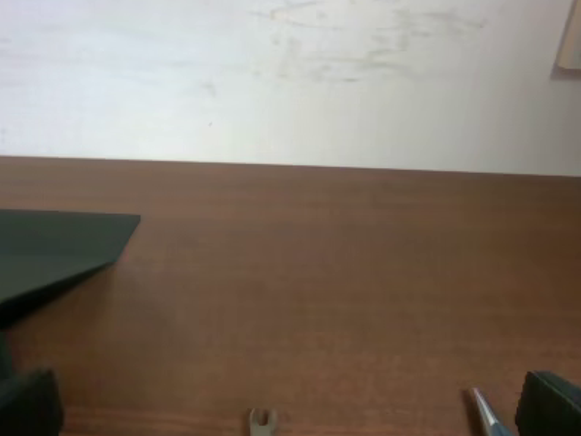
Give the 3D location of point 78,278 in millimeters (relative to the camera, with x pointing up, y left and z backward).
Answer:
(-51, 178, -398)

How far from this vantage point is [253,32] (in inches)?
21.37

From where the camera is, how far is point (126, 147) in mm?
603

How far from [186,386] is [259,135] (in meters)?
0.364

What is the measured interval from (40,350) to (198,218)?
8.05 inches

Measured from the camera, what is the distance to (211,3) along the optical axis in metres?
0.527

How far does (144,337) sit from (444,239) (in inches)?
11.90

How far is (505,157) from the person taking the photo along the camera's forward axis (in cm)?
61.9

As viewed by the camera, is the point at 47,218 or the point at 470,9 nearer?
the point at 47,218

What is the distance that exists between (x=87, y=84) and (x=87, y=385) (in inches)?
15.40

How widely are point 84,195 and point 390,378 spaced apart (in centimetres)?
38.3

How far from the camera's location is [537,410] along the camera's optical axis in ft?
0.290

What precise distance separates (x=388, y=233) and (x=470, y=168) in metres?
0.214

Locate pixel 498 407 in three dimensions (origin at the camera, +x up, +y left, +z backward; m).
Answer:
(-0.122, -0.134, -0.304)

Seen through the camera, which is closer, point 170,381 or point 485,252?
point 170,381

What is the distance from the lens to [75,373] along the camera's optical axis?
311 millimetres

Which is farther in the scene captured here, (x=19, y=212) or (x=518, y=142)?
(x=518, y=142)

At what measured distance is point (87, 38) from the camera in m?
0.541

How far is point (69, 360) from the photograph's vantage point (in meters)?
0.320

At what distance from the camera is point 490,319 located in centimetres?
37.7

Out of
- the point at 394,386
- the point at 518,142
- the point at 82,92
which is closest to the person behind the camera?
the point at 394,386

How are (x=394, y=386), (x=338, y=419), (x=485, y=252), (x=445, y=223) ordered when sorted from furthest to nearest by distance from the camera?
(x=445, y=223) > (x=485, y=252) > (x=394, y=386) > (x=338, y=419)

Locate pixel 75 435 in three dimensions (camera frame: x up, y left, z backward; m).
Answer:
(-0.126, 0.125, -0.272)
